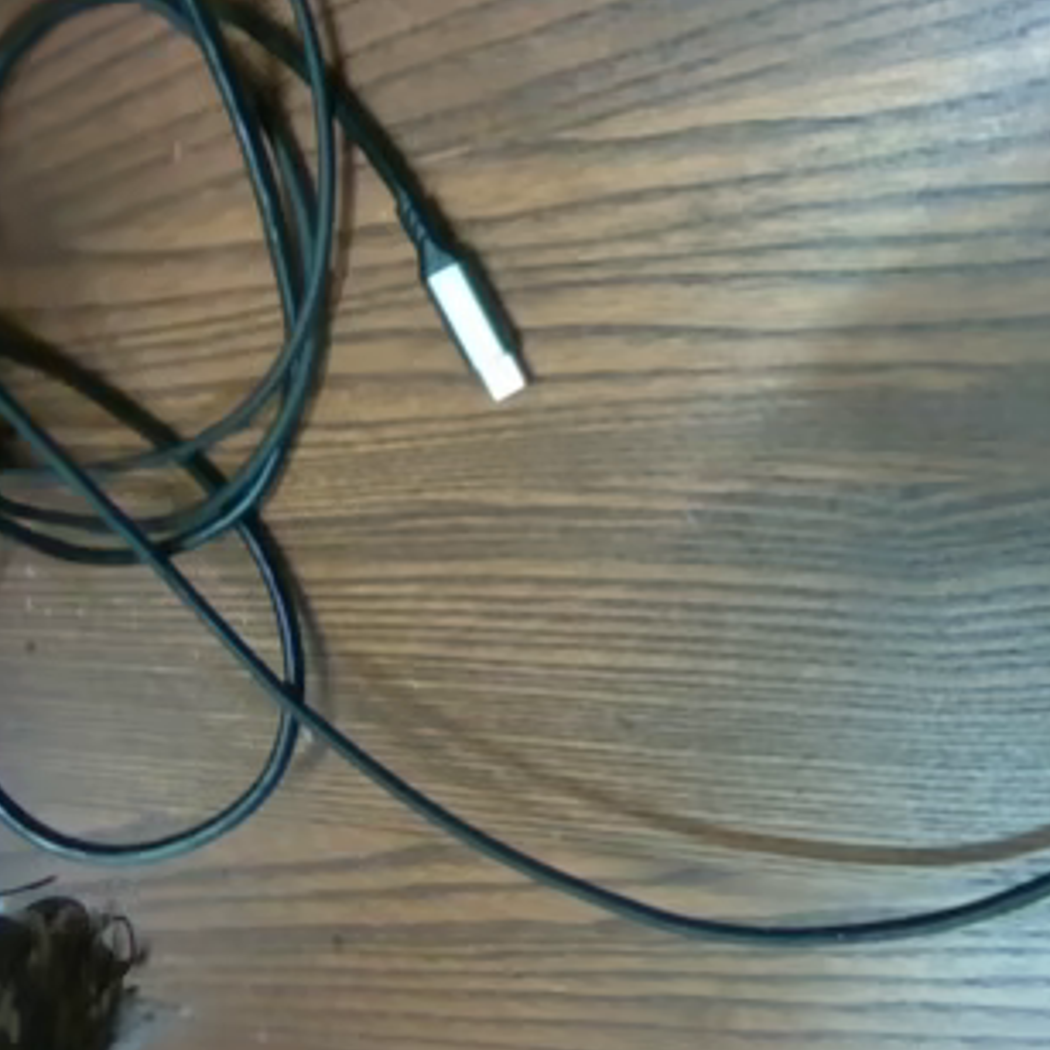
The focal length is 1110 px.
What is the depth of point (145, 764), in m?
0.325
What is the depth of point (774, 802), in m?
0.246
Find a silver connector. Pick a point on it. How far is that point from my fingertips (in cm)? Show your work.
Where the fingertips would meet: pixel (675, 967), depth ≈ 9.5 cm
Silver connector: pixel (470, 323), depth ≈ 22.4 cm
Forward = object depth − fingertip depth = 22.4 − 9.5 = 12.9 cm
Right of the fingertips ≈ -4.2 cm
Down from the fingertips ≈ -8.3 cm
Total distance = √(forward² + right² + down²) = √(12.9² + (-4.2)² + (-8.3)²) = 15.9 cm
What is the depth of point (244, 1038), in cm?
35.7
